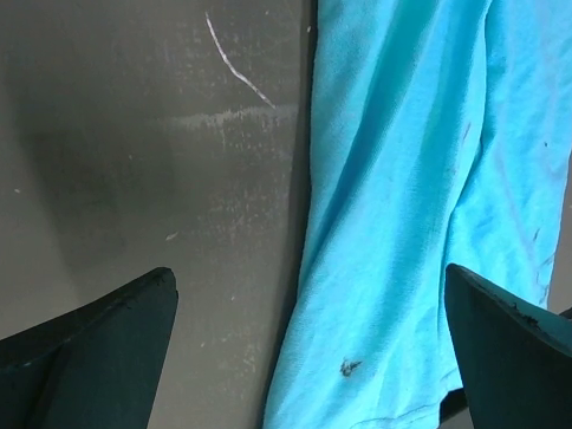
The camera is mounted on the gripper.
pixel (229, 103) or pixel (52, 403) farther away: Pixel (229, 103).
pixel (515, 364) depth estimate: 94 mm.
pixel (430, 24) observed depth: 167 mm.
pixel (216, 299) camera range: 188 mm.
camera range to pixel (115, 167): 152 mm.
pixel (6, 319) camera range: 151 mm.
